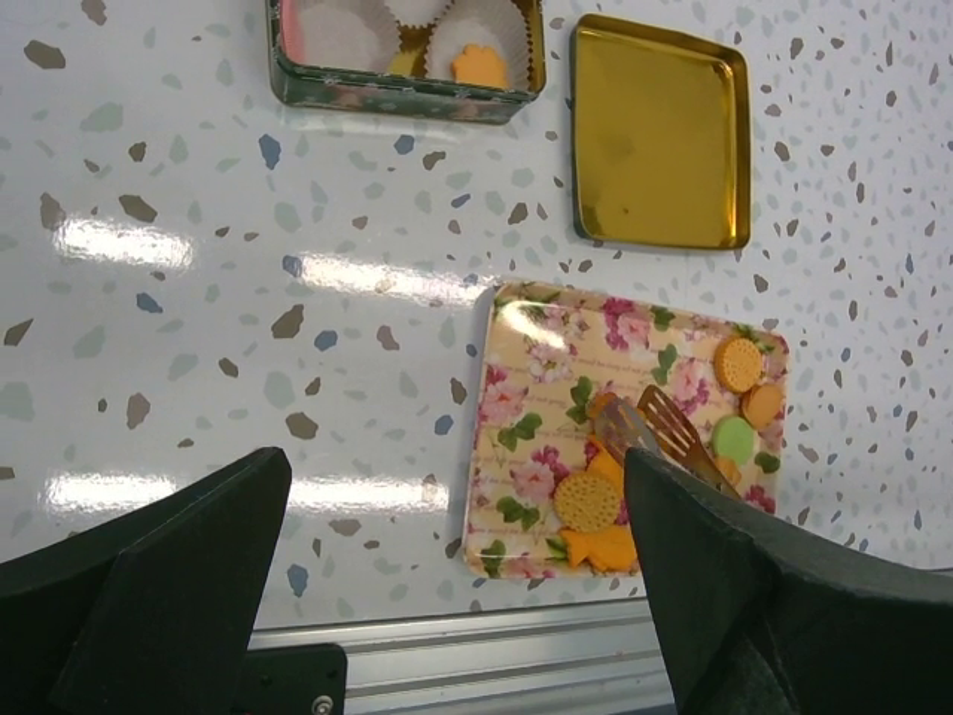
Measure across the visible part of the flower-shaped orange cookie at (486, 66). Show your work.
Real size: about 3.8 cm
Opposite edges: (453, 61), (506, 69)
Size in pixels = sqrt((506 - 453)^2 + (69 - 61)^2) = 54 px
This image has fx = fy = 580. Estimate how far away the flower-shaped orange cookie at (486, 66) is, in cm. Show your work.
Depth = focal length * real size / size in pixels = 580 * 3.8 / 54 = 40.8 cm
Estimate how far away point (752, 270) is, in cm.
52.4
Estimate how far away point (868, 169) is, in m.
0.58
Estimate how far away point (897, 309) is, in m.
0.60
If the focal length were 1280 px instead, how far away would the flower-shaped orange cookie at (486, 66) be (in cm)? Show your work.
Depth = focal length * real size / size in pixels = 1280 * 3.8 / 54 = 90.1 cm
